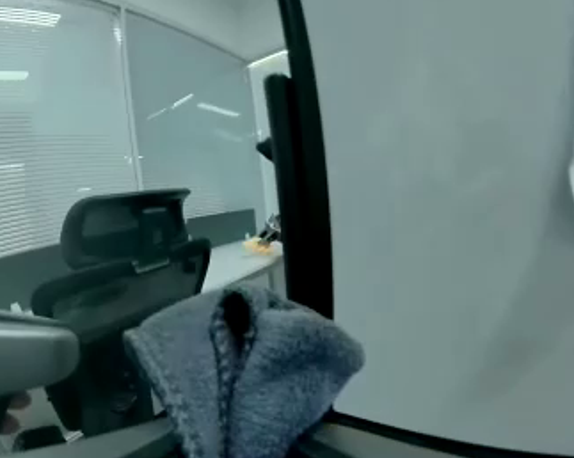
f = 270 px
- What is the distance between the camera and pixel (75, 235)?
- 44.6cm
- How distant is the blue-grey cloth @ (240, 361) from pixel (75, 235)?
- 55.5cm
- Quick check: how far is pixel (175, 396) from pixel (89, 205)?
- 52.2cm
